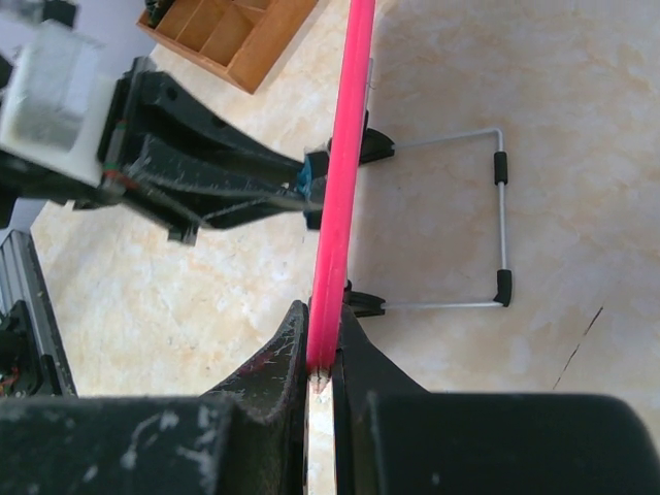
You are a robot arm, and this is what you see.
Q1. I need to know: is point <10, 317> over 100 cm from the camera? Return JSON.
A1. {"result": false}

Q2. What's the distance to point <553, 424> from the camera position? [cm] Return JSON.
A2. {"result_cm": 3.2}

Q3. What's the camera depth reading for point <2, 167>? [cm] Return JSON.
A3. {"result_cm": 26.0}

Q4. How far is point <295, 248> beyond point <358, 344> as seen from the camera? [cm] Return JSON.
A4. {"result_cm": 35.5}

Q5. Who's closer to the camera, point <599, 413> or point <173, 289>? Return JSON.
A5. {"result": "point <599, 413>"}

